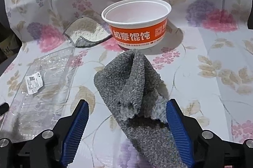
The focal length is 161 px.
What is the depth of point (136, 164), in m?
0.168
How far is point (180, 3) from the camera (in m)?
0.360
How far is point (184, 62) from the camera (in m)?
0.282
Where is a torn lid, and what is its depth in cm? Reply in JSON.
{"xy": [85, 34], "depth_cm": 44.4}
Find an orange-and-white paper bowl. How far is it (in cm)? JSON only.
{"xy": [137, 26], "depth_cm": 27.6}
